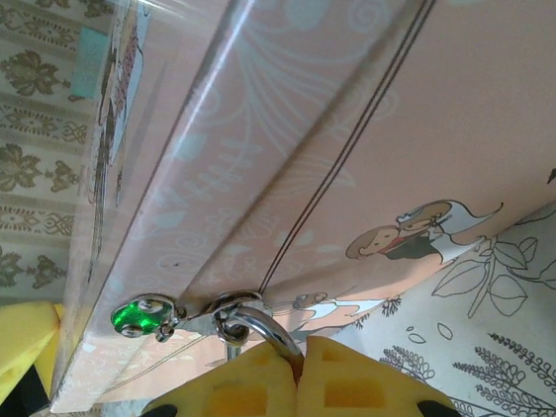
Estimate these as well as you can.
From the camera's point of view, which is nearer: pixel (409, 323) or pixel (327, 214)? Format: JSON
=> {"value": "pixel (327, 214)"}
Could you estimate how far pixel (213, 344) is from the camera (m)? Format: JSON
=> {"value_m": 0.122}
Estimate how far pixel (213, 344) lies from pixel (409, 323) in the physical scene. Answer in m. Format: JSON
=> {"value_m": 0.061}
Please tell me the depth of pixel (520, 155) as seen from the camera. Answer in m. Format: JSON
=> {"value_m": 0.067}
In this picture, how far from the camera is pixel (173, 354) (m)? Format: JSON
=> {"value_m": 0.122}
